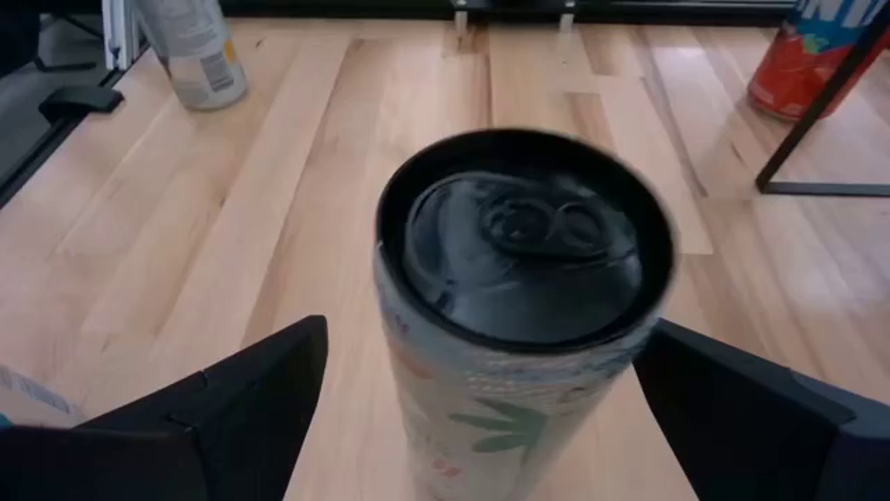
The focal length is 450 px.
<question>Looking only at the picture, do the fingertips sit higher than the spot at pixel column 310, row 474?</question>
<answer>Yes.</answer>
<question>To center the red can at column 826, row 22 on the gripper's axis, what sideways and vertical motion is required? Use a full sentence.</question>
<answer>Aligning the claw with the red can at column 826, row 22 in the end effector's frame takes 252 mm to the right and 96 mm up.</answer>
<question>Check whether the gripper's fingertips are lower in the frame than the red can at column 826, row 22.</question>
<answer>Yes.</answer>
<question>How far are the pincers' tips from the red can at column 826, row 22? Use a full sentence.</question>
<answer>Measured from the fingertips, the red can at column 826, row 22 is 367 mm away.</answer>
